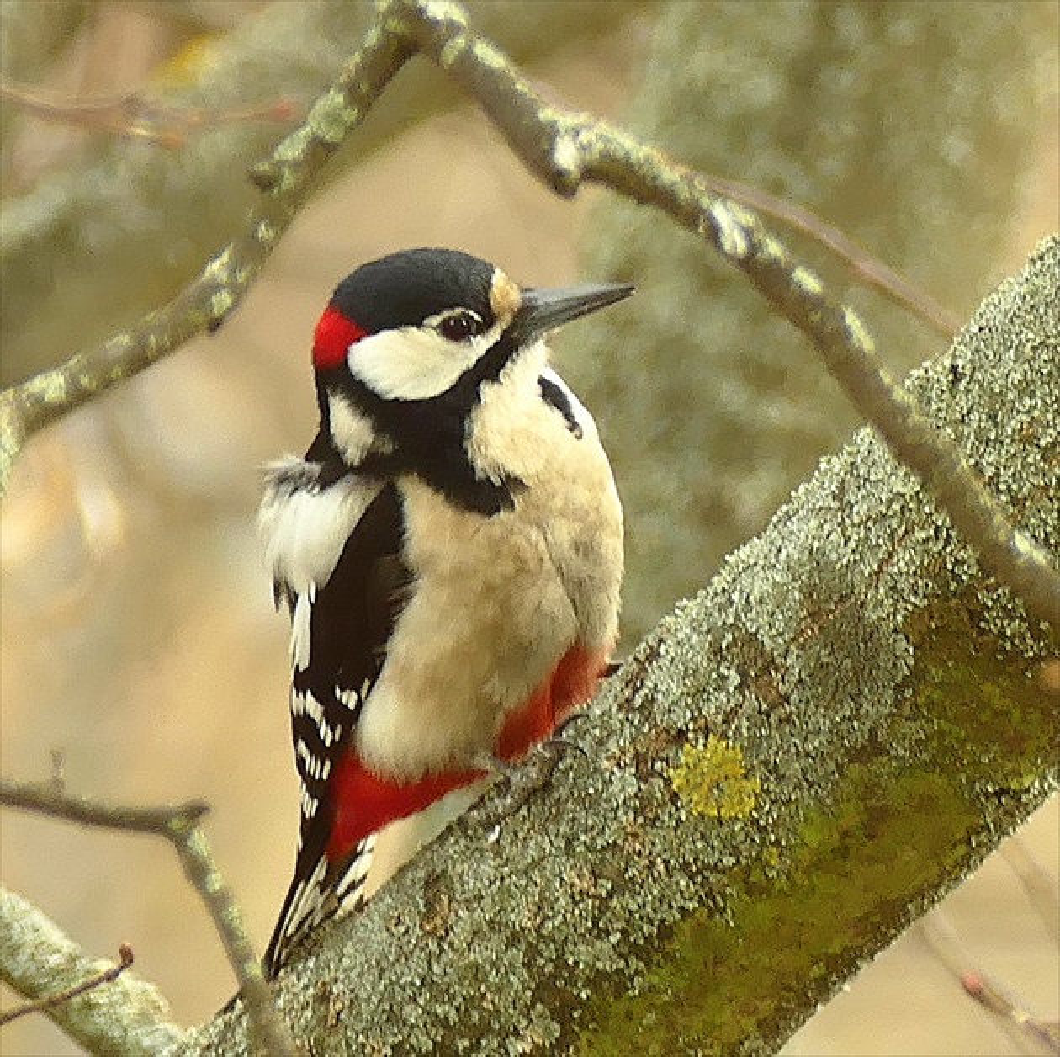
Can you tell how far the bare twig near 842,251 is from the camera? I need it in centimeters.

The depth is 54.4 centimeters.

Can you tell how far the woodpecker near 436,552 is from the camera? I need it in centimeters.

The depth is 55.5 centimeters.

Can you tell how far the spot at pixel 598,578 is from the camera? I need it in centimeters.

The depth is 56.1 centimeters.

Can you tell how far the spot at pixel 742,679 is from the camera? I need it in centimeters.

The depth is 43.5 centimeters.

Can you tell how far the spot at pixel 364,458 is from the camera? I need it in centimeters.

The depth is 57.5 centimeters.

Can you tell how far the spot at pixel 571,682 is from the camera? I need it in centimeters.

The depth is 56.4 centimeters.

